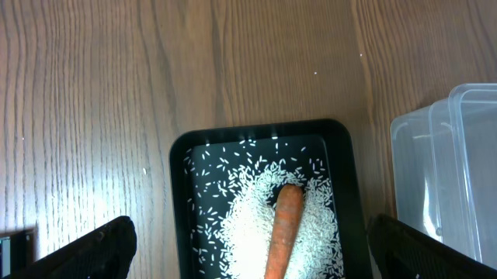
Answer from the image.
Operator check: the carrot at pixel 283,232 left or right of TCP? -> Easy: right.
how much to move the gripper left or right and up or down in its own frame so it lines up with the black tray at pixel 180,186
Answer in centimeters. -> Shift 7.1 cm left and 8.3 cm down.
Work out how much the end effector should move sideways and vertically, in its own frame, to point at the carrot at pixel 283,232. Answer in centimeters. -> The gripper should go 3.5 cm right and 12.5 cm down.
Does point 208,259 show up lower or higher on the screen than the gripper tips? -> Point 208,259 is lower in the 2D image.
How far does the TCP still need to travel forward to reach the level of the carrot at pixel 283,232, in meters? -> That'd be 0.118 m.
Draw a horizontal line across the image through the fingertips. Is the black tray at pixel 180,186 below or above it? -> The black tray at pixel 180,186 appears above the fingertips in the image.
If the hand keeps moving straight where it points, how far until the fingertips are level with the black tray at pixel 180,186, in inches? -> Roughly 5.5 in ahead of the tips.
